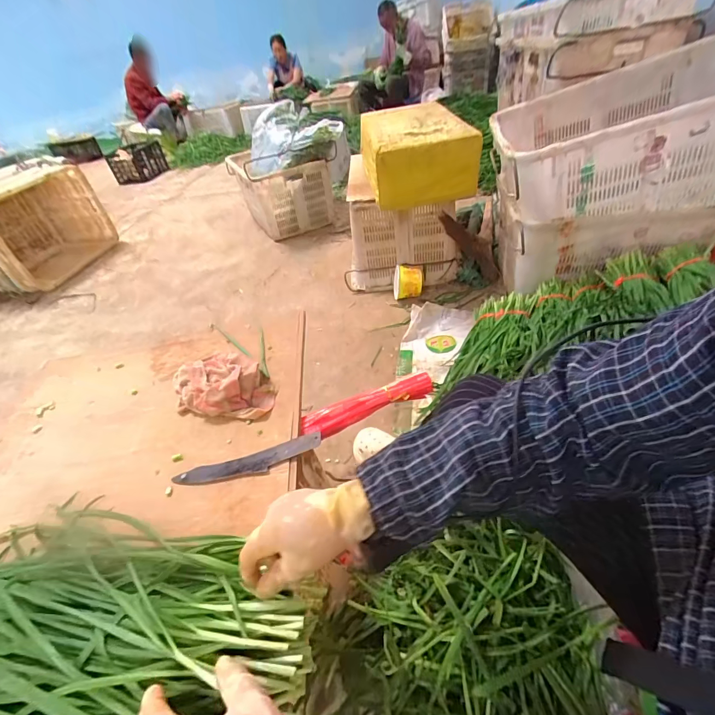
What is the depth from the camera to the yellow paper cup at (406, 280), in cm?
148.2
